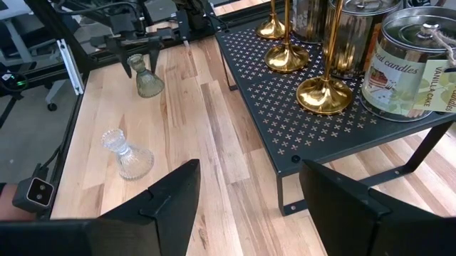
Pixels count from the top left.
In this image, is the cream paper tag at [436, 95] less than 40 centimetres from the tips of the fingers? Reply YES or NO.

YES.

